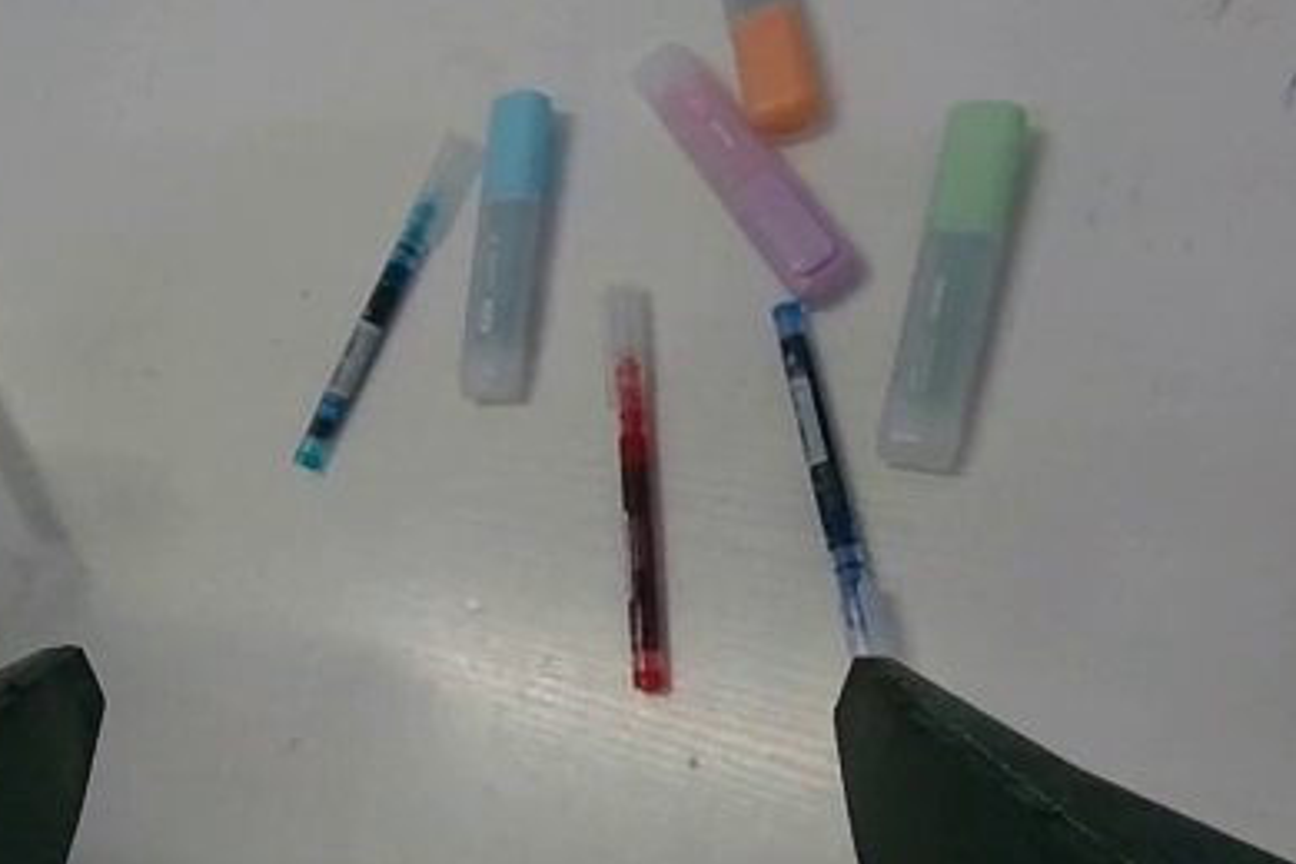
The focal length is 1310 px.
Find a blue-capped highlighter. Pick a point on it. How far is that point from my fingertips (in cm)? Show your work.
Where the fingertips would meet: pixel (459, 683), depth ≈ 14.9 cm
Blue-capped highlighter: pixel (523, 117), depth ≈ 47.8 cm
Ahead = object depth − fingertip depth = 47.8 − 14.9 = 32.9 cm
Right of the fingertips ≈ 1.0 cm
Down from the fingertips ≈ -16.5 cm
Total distance = √(ahead² + right² + down²) = √(32.9² + 1.0² + (-16.5)²) = 36.8 cm
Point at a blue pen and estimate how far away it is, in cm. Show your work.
Pixel: (450, 177)
Opposite edges: (309, 471), (466, 140)
Span in the image = √((466 − 309)² + (471 − 140)²) = 366 px
True span ≈ 14.2 cm
Distance from the camera = focal length × true span ÷ span in the image = 1310 × 14.2 ÷ 366 = 50.8 cm
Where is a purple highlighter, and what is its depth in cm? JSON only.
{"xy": [802, 244], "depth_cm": 41.5}
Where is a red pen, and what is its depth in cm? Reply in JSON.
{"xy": [626, 307], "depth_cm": 45.1}
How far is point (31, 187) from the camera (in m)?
0.610
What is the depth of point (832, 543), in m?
0.390
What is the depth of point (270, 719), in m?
0.468
